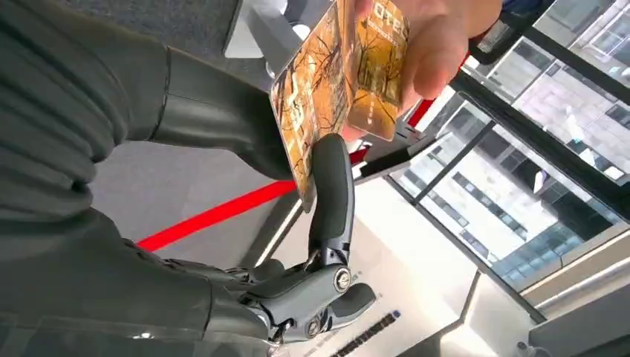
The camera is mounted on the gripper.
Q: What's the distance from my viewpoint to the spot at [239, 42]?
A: 1520 mm
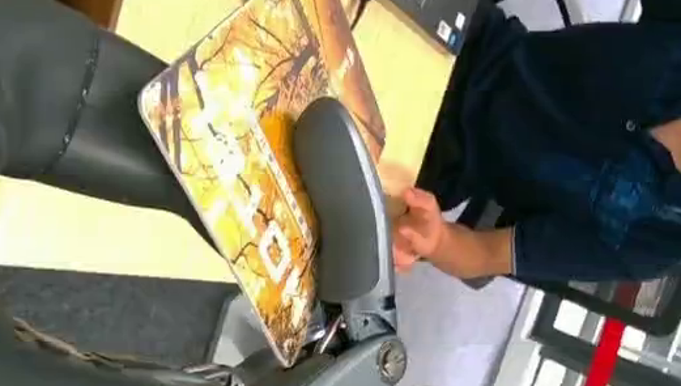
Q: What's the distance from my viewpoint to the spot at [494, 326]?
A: 2907 mm
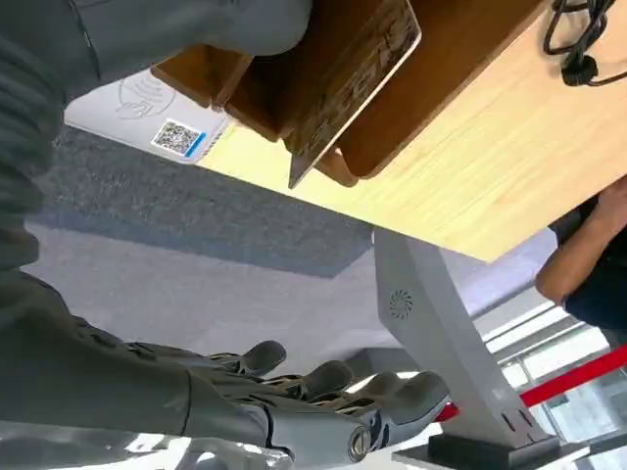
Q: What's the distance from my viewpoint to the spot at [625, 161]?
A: 477 mm
